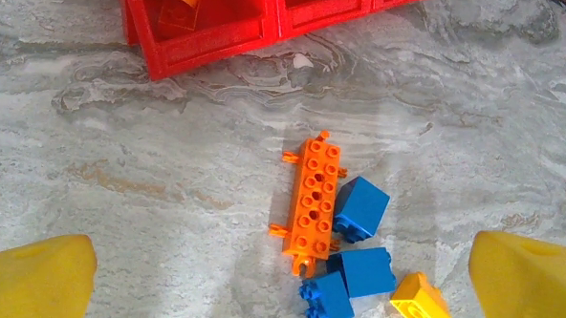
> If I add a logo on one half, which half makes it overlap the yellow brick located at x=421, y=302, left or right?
right
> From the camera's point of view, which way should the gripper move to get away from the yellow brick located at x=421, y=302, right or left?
left
